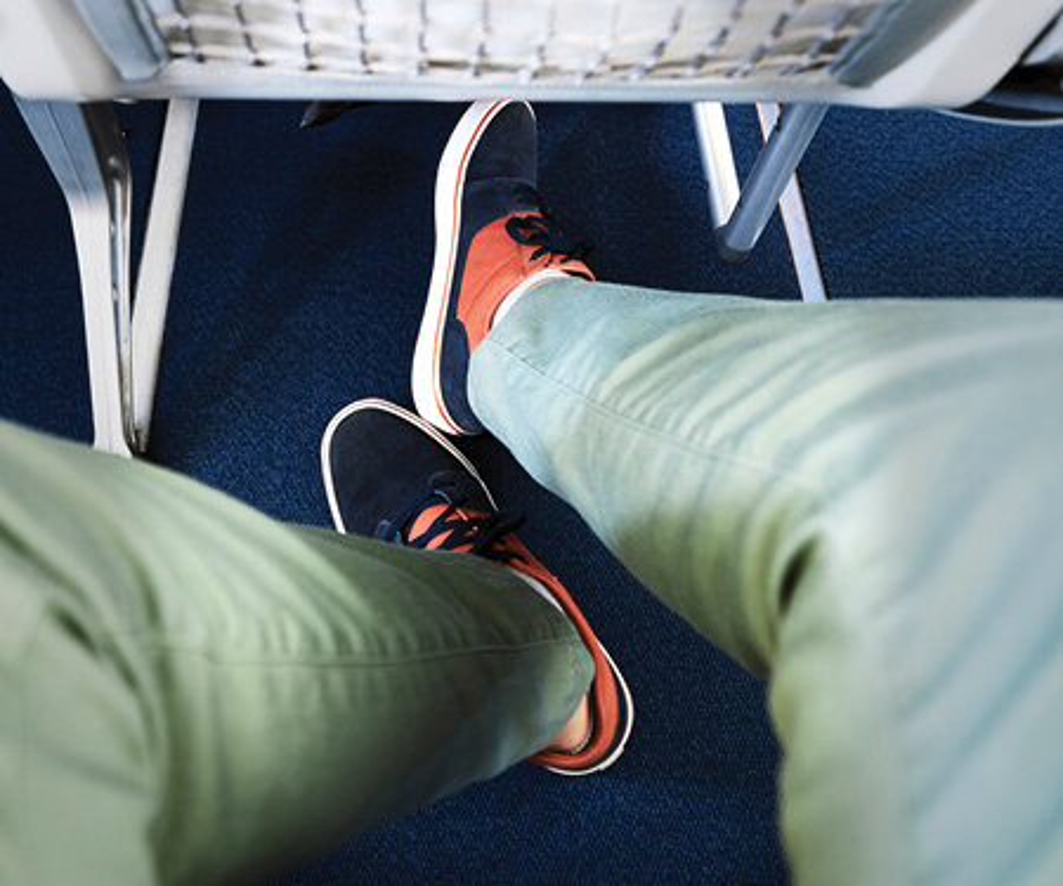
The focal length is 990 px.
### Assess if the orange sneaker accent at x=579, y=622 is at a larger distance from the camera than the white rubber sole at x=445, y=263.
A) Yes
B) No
B

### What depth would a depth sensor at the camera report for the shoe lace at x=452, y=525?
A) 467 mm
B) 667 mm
B

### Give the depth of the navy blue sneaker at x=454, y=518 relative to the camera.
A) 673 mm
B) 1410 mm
A

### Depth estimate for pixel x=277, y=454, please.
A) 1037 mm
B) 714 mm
B

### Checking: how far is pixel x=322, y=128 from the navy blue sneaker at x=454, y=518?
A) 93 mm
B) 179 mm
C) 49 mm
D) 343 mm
D

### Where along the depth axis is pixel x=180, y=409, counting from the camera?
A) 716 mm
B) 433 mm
A

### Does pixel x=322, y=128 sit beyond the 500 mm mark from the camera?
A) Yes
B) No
A

